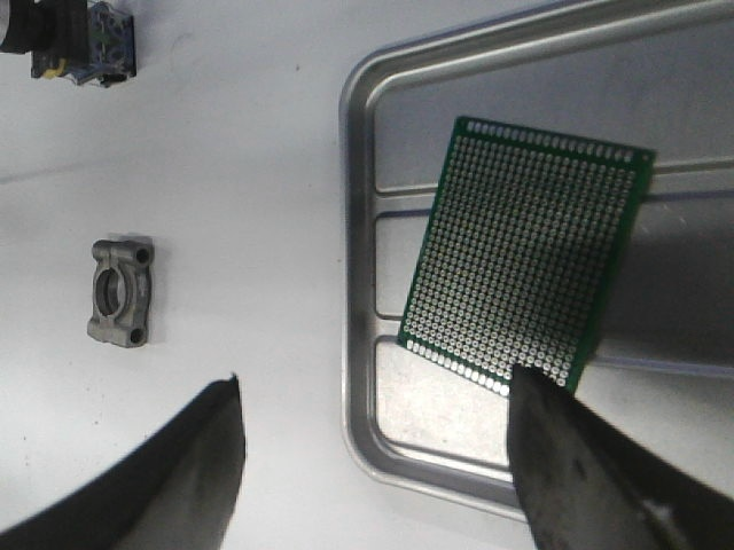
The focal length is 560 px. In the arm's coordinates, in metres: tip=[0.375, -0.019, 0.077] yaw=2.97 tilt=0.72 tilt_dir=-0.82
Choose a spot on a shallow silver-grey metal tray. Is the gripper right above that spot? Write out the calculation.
Shallow silver-grey metal tray: pixel (380, 150)
Spot straight below the gripper: (506, 373)
Gap right in the picture ~ -0.044 m
Gap up in the picture ~ 0.076 m
Picture right, in the arm's axes = (cos(yaw), sin(yaw)) = (cos(2.97), sin(2.97)) = (-0.985, 0.171)
Picture up, in the arm's axes = (-sin(yaw), cos(yaw)) = (-0.171, -0.985)
Move = gap right * picture right + gap up * picture up = -0.044 * (-0.985, 0.171) + 0.076 * (-0.171, -0.985) = (0.030, -0.082) m
Target = tip + move = (0.375, -0.019) + (0.030, -0.082) = (0.405, -0.101) m
Distance to move = sqrt(0.030**2 + (-0.082)**2) = 0.087 m
Lined up (within 0.02 m)? 0.087 >= 0.02, so no
